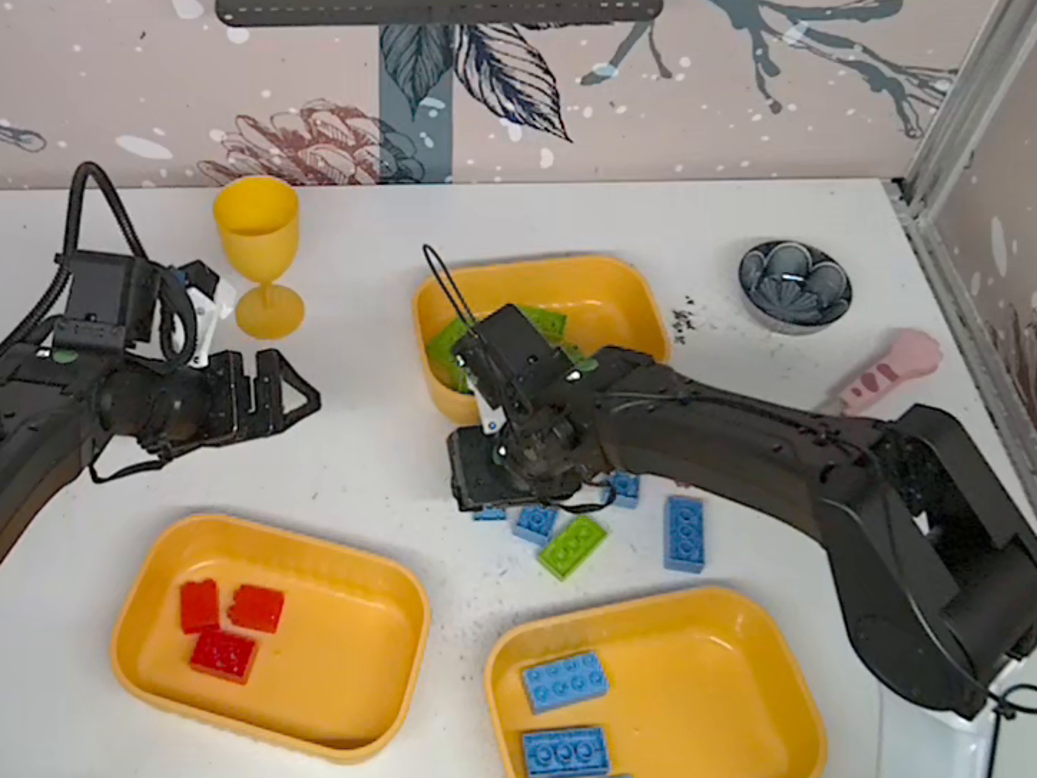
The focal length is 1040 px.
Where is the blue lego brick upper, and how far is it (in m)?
(585, 750), 0.814 m
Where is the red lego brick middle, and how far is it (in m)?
(255, 608), 0.902 m
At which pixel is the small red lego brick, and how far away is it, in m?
(198, 602), 0.910 m
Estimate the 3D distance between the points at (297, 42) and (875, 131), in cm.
69.4
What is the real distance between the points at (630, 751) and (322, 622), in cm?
27.2
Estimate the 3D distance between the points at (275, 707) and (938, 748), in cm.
50.6
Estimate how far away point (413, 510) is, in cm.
98.1
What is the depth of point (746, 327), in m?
1.107
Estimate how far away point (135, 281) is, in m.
0.736
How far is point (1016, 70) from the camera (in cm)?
112.2
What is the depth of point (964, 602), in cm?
50.9
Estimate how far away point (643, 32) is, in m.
1.149
